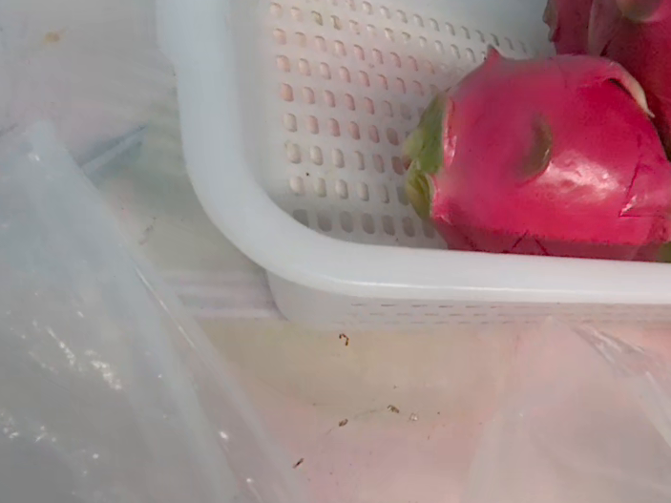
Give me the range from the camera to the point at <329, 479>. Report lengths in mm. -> The camera sees the point at <329, 479> at a depth of 238 mm.
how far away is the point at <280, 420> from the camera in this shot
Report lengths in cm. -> The distance between the lens and the point at <280, 420> is 24.5 cm.
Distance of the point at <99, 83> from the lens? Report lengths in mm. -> From the lens, the point at <99, 83> is about 297 mm away.
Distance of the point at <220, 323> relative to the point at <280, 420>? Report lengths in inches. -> The distance separating the point at <280, 420> and the point at <220, 323> is roughly 1.6 in.
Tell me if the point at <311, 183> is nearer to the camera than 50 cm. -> yes
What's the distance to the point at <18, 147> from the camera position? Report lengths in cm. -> Along the camera's viewing axis, the point at <18, 147> is 27.5 cm out.
